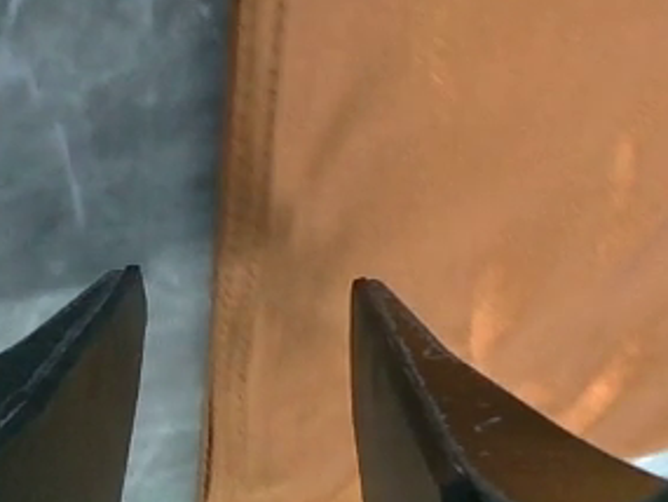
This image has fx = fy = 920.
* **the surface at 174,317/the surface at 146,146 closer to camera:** surface at 146,146
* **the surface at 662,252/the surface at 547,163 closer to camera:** surface at 547,163
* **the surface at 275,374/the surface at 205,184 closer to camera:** surface at 205,184
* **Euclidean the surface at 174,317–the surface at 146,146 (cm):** 4.0
